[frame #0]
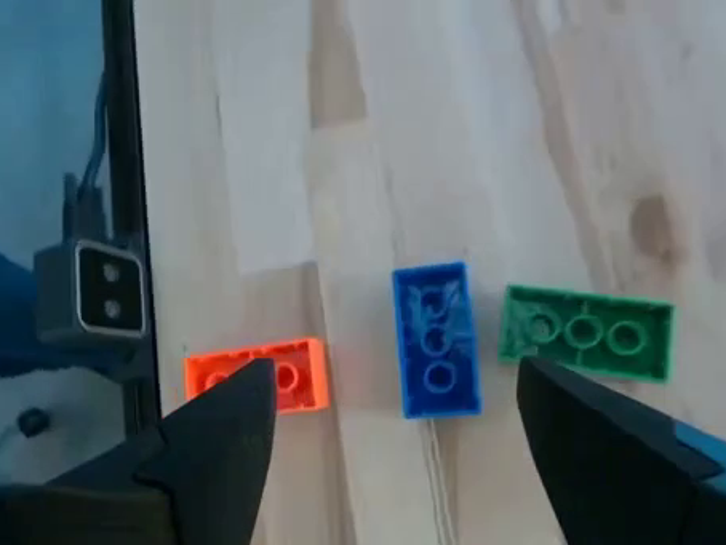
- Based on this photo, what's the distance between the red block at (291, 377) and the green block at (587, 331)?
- That's roughly 129 millimeters.
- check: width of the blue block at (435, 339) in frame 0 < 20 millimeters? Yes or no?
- no
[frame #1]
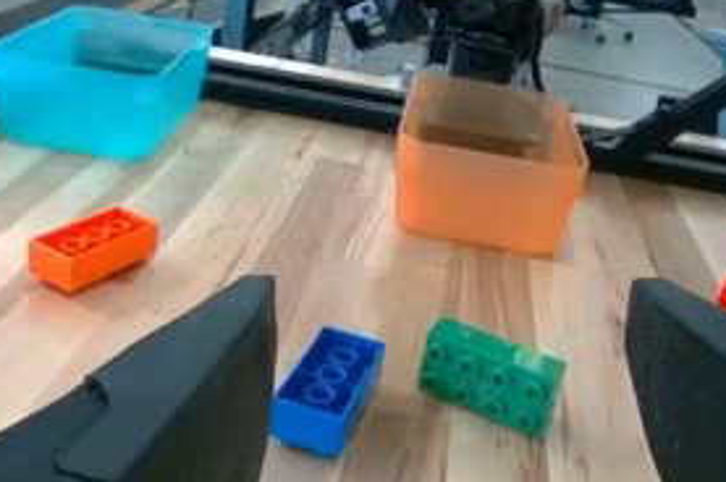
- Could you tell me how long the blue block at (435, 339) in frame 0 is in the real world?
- around 64 millimeters
